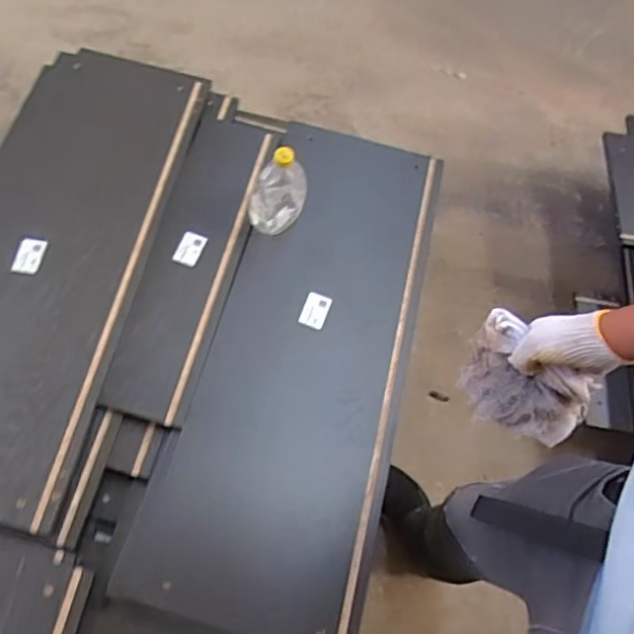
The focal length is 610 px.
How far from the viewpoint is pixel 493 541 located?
790 mm

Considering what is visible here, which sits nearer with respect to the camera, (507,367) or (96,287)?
(507,367)

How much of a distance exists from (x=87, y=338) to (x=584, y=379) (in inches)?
27.78

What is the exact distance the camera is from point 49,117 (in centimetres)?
109.4

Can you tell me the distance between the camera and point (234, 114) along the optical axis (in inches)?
48.18

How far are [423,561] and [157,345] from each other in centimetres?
60.0

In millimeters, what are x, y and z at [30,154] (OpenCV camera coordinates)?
(-531, -301, 1078)

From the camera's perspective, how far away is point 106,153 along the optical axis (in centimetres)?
112.8

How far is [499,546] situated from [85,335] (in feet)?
2.150

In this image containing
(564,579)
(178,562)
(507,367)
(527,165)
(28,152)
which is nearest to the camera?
(564,579)

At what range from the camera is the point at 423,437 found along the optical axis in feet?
4.538

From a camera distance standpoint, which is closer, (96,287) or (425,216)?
(96,287)

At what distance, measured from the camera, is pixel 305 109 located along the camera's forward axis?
172.4 centimetres

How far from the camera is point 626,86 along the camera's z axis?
6.432 ft

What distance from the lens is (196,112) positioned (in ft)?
3.782

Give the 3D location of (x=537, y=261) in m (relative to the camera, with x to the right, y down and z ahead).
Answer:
(0.555, -0.144, 1.600)

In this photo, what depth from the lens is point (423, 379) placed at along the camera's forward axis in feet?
4.708

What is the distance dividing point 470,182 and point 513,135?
258 mm

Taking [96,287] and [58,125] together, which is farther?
[58,125]

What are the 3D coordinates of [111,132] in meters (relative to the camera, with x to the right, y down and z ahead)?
(-0.399, -0.359, 1.137)

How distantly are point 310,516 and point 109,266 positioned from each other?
0.514m

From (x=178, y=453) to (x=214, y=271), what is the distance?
0.312 metres

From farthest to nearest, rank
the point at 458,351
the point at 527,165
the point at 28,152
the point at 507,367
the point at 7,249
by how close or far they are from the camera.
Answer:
the point at 527,165, the point at 458,351, the point at 28,152, the point at 7,249, the point at 507,367
